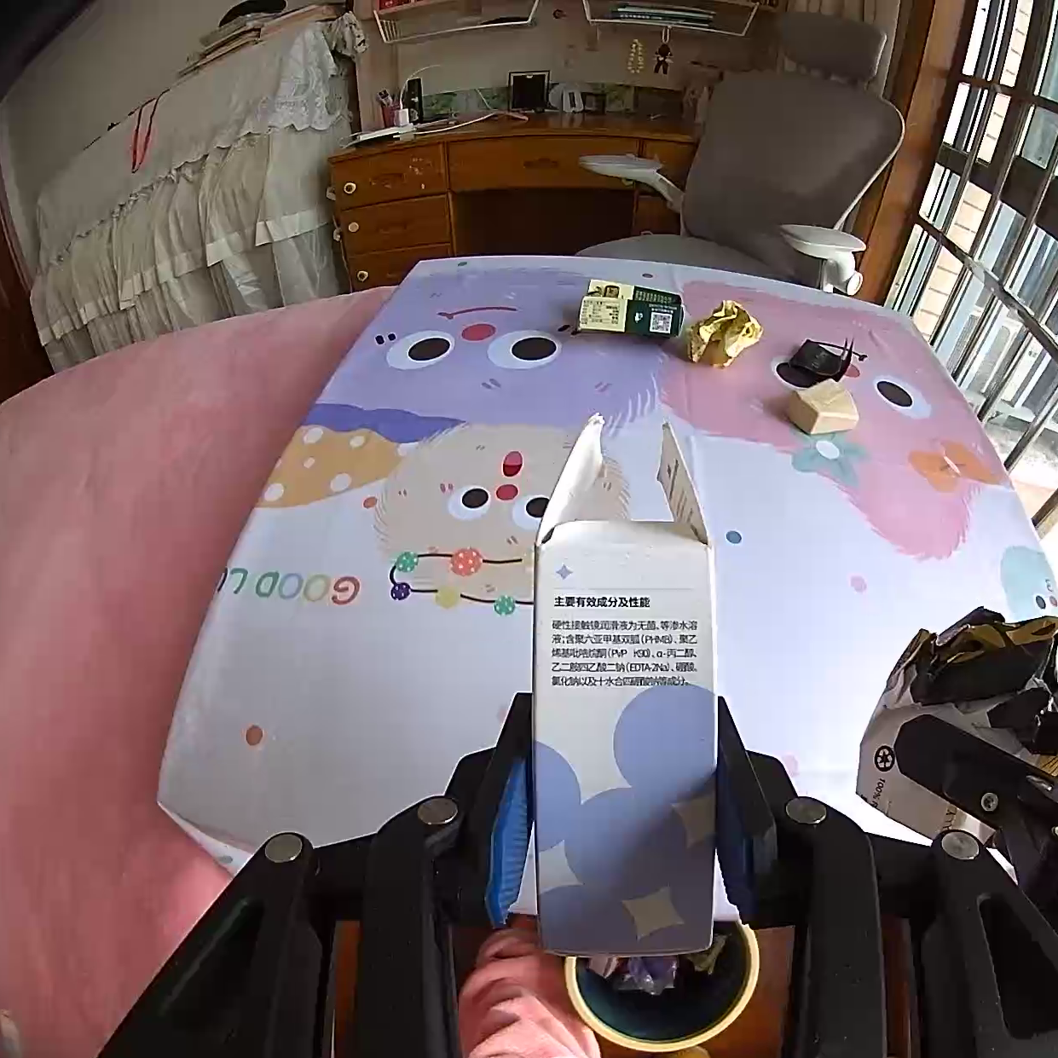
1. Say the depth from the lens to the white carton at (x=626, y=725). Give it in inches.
3.8 in
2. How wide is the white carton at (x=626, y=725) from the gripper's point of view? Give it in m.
0.035 m
